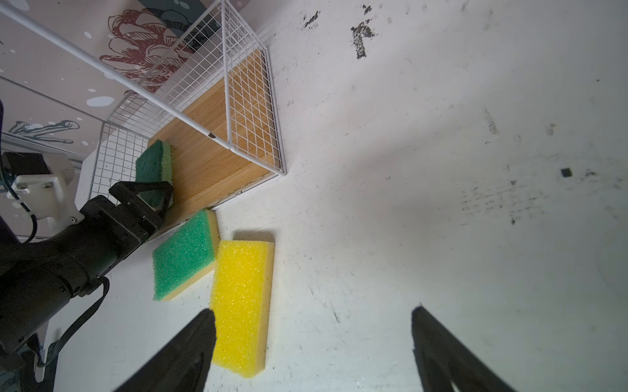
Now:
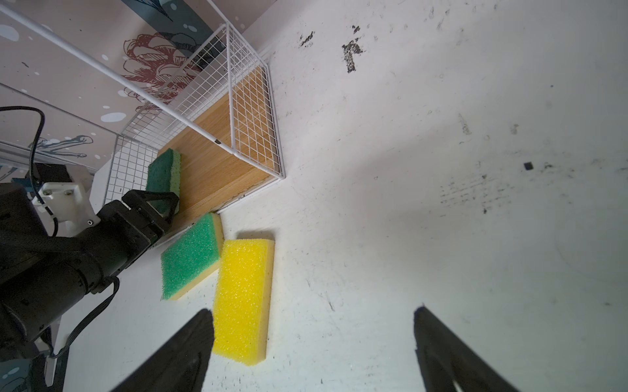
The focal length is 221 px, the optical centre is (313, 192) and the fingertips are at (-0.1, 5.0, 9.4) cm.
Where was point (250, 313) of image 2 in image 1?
[248, 322]
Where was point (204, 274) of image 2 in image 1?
[198, 275]
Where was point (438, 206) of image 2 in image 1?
[458, 213]
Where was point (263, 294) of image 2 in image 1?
[262, 301]
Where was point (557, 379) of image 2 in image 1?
out of view
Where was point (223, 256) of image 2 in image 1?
[218, 258]
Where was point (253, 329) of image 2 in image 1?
[251, 338]
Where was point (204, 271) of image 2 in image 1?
[199, 273]
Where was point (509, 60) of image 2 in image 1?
[545, 49]
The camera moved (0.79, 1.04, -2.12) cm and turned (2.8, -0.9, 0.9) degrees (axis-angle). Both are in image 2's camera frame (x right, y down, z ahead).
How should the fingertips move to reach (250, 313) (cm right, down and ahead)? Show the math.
Same point in image 1: (248, 322)
Lens distortion: small
Without the rotation = (248, 322) rotated by (-2.8, 0.9, -0.9) degrees = (252, 337)
Parallax in y = 337 - 313 = 24 px
Pixels from centre = 337 - 192 = 145 px
Depth = (focal length · move down - pixels from centre · move ahead) / parallax = (221 · 1.04 - 145 · (-2.12)) / 24 = (229.84 - (-307.4)) / 24 = 537.24 / 24 = 22.4 cm
Right of the camera ≈ -6.4 cm
Down from the camera ≈ 11.5 cm
From the fingertips = (right, down, depth) - fingertips = (-6.4, 11.5, 22.4) - (-0.1, 5.0, 9.4) = (-6.3, 6.5, 13.0) cm
Between the fingers? no
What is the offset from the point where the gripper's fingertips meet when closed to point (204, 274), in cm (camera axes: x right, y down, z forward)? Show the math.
Same point in image 1: (198, 275)
Lens distortion: small
Without the rotation = (198, 275) rotated by (-2.8, 0.9, -0.9) degrees = (202, 289)
Parallax in y = 289 - 274 = 15 px
Pixels from centre = 289 - 192 = 97 px
Depth = (focal length · move down - pixels from centre · move ahead) / parallax = (221 · 1.04 - 97 · (-2.12)) / 15 = (229.84 - (-205.64)) / 15 = 435.48 / 15 = 29.0 cm
Right of the camera ≈ -14.4 cm
Down from the camera ≈ 10.1 cm
From the fingertips = (right, down, depth) - fingertips = (-14.4, 10.1, 29.0) - (-0.1, 5.0, 9.4) = (-14.3, 5.1, 19.6) cm
Between the fingers? no
